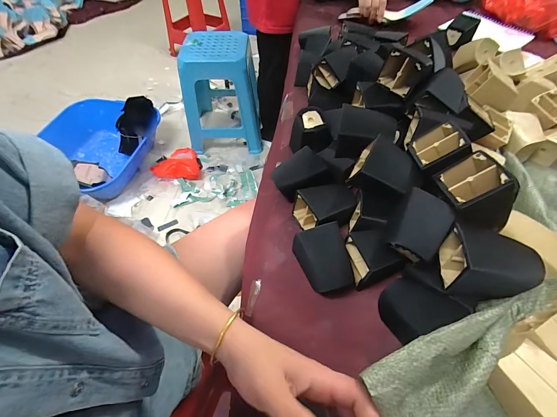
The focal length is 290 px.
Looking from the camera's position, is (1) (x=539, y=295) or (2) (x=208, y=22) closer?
(1) (x=539, y=295)

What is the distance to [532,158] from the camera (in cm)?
48.2

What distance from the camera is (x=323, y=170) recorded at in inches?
16.32

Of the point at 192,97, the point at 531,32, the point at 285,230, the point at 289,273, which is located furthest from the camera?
the point at 192,97

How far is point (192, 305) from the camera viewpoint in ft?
0.890

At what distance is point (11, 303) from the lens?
187 millimetres

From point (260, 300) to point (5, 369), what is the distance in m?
0.233

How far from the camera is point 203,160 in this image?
146.7 cm

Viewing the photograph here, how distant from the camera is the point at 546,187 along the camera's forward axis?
1.385ft

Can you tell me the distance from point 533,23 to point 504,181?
31.65 inches

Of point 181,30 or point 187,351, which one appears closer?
point 187,351

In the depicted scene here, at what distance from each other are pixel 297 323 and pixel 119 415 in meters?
0.205

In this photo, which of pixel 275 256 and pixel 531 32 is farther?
pixel 531 32

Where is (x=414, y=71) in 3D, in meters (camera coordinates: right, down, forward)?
(0.202, -0.203, 0.420)

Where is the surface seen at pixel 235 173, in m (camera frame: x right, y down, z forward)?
(-0.211, -0.174, 1.410)

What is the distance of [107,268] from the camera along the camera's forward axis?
277mm

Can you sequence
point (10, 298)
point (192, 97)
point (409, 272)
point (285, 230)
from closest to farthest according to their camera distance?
point (10, 298), point (409, 272), point (285, 230), point (192, 97)

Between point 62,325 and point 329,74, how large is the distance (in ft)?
1.738

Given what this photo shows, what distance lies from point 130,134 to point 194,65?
475mm

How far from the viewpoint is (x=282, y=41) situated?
1.112 metres

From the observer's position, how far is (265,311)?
1.147ft

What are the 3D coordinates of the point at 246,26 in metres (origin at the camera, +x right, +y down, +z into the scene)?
(-0.269, -1.528, 2.371)

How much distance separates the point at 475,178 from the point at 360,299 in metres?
0.186
